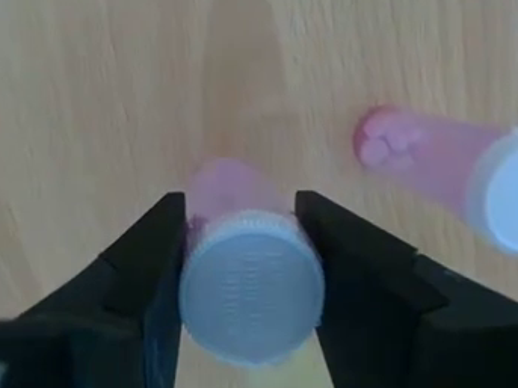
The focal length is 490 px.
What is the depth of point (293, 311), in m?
0.083
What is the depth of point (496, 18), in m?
0.156
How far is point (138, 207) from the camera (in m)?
0.150
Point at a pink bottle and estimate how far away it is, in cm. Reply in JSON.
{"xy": [505, 175], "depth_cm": 9.9}
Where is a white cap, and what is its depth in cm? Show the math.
Position in the image: (254, 284)
Endpoints: (252, 210), (252, 366)
Span in pixels = 366 - 210 = 156 px
Actual span ≈ 2.7 cm
Distance = focal length * actual span / span in pixels = 490 * 2.7 / 156 = 8.5 cm
